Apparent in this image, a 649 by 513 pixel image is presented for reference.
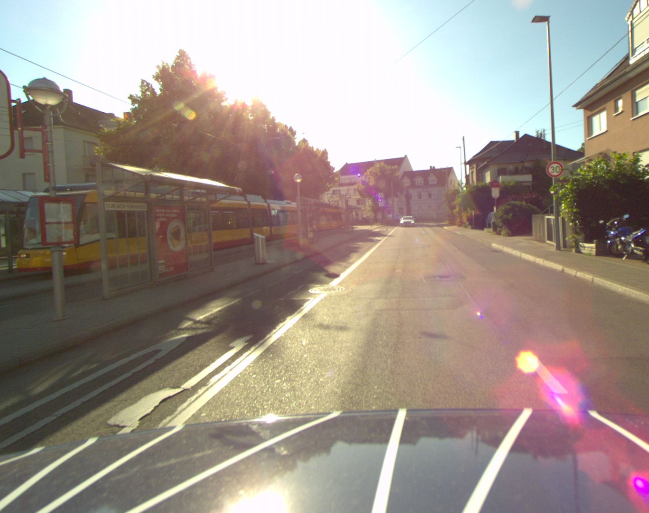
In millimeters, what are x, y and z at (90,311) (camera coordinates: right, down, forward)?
(-4237, 970, 8256)

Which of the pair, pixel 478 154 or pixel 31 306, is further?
pixel 478 154

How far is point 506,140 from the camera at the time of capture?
45.9 meters

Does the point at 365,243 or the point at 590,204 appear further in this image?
the point at 365,243

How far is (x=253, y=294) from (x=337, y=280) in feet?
7.74

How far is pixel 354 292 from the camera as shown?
868 cm

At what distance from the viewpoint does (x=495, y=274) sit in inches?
377

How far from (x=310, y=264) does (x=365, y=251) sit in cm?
437

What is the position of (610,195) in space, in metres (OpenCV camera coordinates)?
(9.76, -2.04, 10.78)

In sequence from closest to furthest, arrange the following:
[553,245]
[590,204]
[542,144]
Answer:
[590,204], [553,245], [542,144]

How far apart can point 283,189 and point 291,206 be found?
14061 mm

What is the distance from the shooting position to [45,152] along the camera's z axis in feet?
21.6

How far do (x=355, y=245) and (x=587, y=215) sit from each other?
509 inches

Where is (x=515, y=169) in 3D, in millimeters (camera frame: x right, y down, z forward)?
(21481, -9613, 37460)

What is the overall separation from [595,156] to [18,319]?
74.4 feet

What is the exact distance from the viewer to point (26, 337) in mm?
6538

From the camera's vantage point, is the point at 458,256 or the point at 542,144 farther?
the point at 542,144

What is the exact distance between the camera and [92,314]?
314 inches

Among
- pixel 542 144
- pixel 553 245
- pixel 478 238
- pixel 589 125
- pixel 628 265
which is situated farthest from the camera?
pixel 542 144

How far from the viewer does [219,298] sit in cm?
927

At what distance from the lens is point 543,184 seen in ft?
119

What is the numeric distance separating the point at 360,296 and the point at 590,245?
8988 mm

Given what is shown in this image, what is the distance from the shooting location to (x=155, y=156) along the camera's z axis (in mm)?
27008
